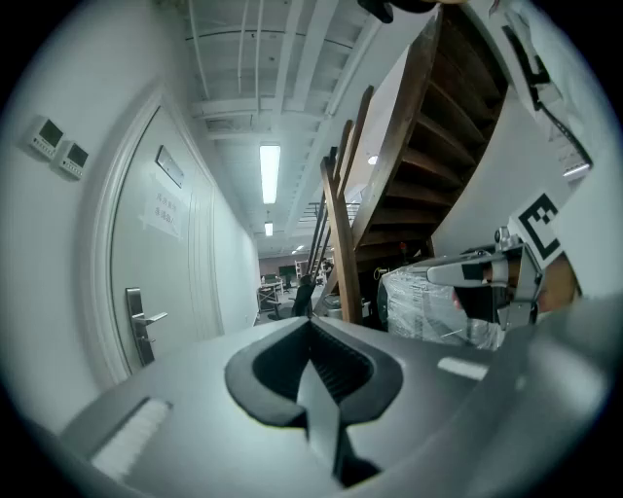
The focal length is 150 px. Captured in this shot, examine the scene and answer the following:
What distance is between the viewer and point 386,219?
1.143m

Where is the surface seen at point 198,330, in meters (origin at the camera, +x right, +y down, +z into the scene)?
(-0.683, 0.501, 0.708)

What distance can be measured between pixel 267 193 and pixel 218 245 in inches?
35.27

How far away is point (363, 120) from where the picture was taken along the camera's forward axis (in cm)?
83.1

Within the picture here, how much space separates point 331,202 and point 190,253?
3.985ft

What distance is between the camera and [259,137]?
97.4cm

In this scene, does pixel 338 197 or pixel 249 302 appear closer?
pixel 338 197

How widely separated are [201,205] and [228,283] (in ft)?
2.886

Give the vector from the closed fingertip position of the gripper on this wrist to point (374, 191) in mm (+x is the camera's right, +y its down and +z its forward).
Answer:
(459, -471, 855)

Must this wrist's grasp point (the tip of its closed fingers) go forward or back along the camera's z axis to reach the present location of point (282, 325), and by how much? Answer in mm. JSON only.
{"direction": "back", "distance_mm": 20}

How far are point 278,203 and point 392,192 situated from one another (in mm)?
2294

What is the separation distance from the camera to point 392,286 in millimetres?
827

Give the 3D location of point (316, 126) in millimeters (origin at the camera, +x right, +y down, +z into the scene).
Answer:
(76, -1213, 1207)

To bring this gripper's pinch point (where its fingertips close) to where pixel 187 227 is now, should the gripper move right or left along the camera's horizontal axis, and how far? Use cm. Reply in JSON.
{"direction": "left", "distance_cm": 77.0}

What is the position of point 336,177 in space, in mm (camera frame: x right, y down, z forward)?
(263, -696, 1329)

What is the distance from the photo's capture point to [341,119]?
0.946 meters

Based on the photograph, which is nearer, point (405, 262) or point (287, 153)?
point (405, 262)

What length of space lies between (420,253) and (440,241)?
0.333 m

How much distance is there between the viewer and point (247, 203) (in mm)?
2607

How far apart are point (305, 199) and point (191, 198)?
5.896ft

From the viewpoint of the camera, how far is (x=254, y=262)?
3.602 metres

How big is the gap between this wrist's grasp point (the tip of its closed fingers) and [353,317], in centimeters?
129.6

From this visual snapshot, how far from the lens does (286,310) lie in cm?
201.8

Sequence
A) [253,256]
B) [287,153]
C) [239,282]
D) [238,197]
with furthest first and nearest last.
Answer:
[253,256] > [238,197] > [239,282] > [287,153]

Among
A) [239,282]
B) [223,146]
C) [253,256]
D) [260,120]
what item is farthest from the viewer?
[253,256]

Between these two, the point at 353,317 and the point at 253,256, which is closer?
the point at 353,317

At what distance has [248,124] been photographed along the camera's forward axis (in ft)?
3.419
